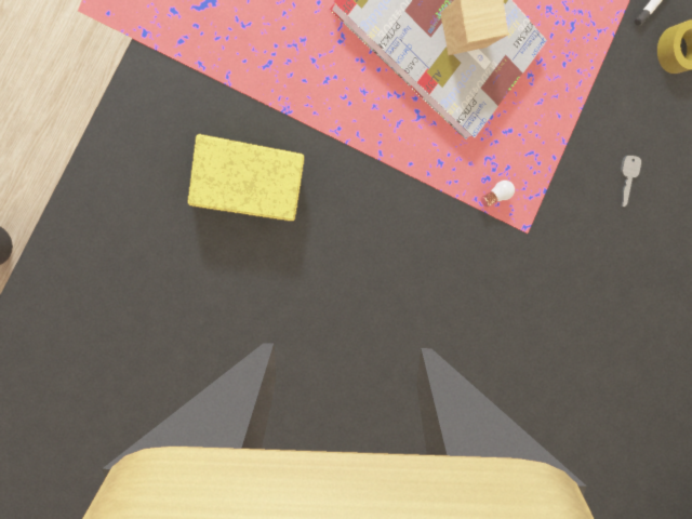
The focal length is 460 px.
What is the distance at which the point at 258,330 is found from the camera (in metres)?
0.43

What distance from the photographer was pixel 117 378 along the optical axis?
40.1 centimetres

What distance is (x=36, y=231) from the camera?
1.213 ft

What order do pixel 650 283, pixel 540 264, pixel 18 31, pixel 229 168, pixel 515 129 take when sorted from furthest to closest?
1. pixel 18 31
2. pixel 650 283
3. pixel 540 264
4. pixel 515 129
5. pixel 229 168

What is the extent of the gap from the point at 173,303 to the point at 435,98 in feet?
0.98

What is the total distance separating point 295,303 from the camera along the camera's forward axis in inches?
16.96

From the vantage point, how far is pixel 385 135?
0.43m

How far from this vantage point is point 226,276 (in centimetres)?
41.2

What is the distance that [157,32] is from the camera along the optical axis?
0.37 m

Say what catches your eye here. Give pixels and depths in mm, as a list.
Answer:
- key (629,173): 499 mm
- block (473,24): 379 mm
- bulb (498,194): 449 mm
- sponge (244,178): 371 mm
- book (429,64): 413 mm

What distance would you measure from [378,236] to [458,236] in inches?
3.34

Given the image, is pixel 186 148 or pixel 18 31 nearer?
pixel 186 148

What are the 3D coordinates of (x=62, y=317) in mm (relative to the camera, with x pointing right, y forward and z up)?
(-237, 383, -48)

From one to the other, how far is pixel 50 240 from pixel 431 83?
1.153ft

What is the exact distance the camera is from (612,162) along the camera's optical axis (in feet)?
1.63

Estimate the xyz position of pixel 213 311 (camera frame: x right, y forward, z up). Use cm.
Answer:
(-11.9, 41.3, -4.7)

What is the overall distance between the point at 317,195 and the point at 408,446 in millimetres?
277

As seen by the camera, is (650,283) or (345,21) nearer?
(345,21)
